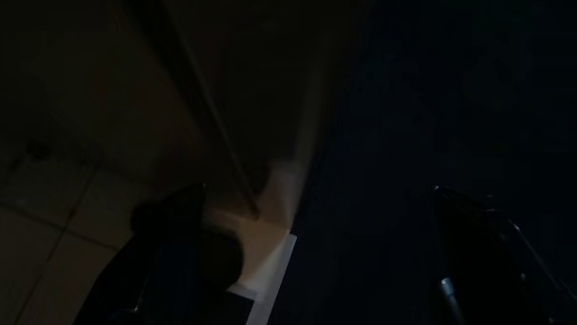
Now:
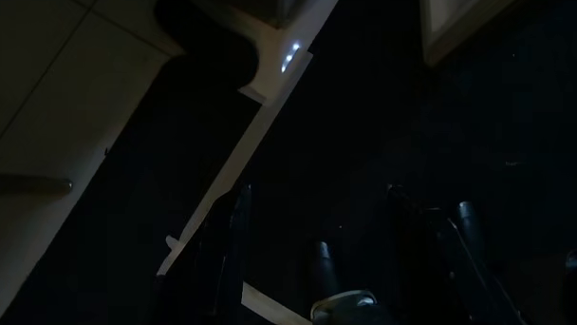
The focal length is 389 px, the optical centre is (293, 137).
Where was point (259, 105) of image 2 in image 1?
[251, 301]
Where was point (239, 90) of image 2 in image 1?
[228, 290]
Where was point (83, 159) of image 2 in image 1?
out of view
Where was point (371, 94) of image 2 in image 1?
[363, 268]
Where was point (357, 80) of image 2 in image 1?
[346, 255]
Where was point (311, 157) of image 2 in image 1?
out of view
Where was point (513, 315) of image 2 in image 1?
on the gripper
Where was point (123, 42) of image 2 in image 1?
[103, 260]
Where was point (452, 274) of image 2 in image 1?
on the gripper
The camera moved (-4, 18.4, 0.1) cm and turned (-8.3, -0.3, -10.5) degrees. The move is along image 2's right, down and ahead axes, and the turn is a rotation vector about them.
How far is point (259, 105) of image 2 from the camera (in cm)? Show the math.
In image 1: (251, 301)
Lens distortion: small
With the camera's turn undone = (251, 301) rotated by (8.3, 0.3, 10.5) degrees = (232, 229)
Disparity in y = 229 - 105 = 124 px
Pixels from centre = 229 - 137 = 92 px
Depth = (focal length · move down - pixels from centre · move ahead) / disparity = (389 · 18.4 - 92 · 0.1) / 124 = (7157.6 - 9.2) / 124 = 7148.4 / 124 = 57.6 cm
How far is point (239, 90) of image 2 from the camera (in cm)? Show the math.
In image 1: (228, 290)
Lens distortion: small
With the camera's turn undone = (228, 290) rotated by (8.3, 0.3, 10.5) degrees = (212, 215)
Disparity in y = 215 - 90 = 125 px
Pixels from centre = 215 - 137 = 78 px
Depth = (focal length · move down - pixels from centre · move ahead) / disparity = (389 · 18.4 - 78 · 0.1) / 125 = (7157.6 - 7.8) / 125 = 7149.8 / 125 = 57.2 cm
